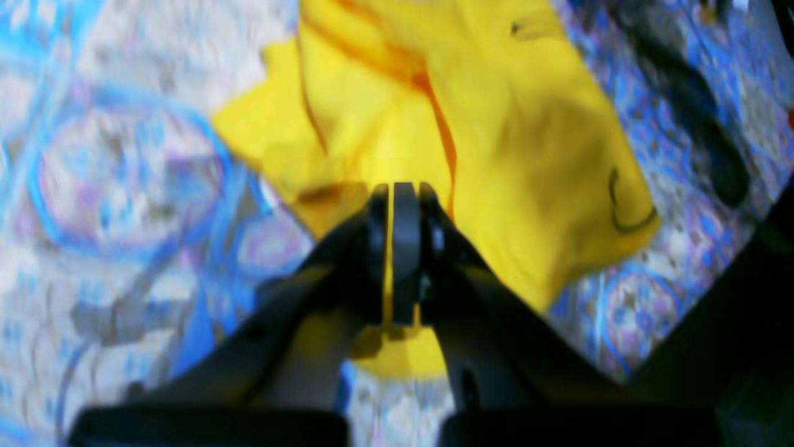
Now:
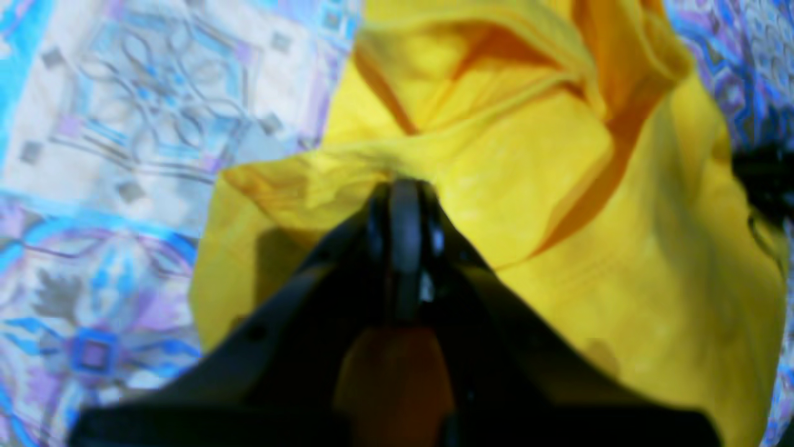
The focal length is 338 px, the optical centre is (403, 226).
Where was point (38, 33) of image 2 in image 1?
out of view
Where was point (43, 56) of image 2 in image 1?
out of view
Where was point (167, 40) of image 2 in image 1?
out of view
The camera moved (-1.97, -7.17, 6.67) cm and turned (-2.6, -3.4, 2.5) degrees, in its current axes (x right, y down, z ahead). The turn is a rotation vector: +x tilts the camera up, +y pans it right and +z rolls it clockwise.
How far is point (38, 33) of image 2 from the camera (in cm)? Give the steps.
Match in image 1: out of view, so can't triangulate
Estimated depth ≈ 11.7 cm
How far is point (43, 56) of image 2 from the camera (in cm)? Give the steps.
Match in image 1: out of view, so can't triangulate
Estimated depth ≈ 11.7 cm
